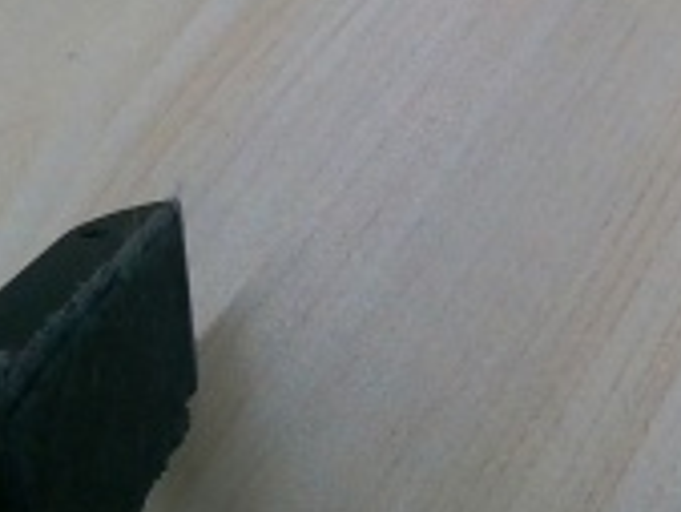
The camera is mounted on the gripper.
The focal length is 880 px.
please estimate depth for the point at [550, 22]
A) 25.4 centimetres
B) 12.3 centimetres
C) 52.3 centimetres
B
Estimate the distance from the camera to the point at [469, 18].
A) 25.4 centimetres
B) 3.0 centimetres
C) 6.1 centimetres
D) 12.5 centimetres
D
Could you check which is nearer to the camera, the point at [251, 501] or the point at [215, 50]?
A) the point at [215, 50]
B) the point at [251, 501]
B
Measure the point at [550, 22] to the point at [477, 421], straight line.
A) 5.9 centimetres
B) 10.1 centimetres
A
If you measured straight from the point at [469, 18] to the point at [267, 34] with a ruler, what would you get?
A) 2.9 centimetres
B) 1.9 centimetres
C) 4.6 centimetres
D) 1.2 centimetres
A
how far away is the point at [662, 211] from the camera in this shot
A) 93.8 centimetres
B) 22.3 centimetres
C) 45.7 centimetres
D) 10.9 centimetres
D
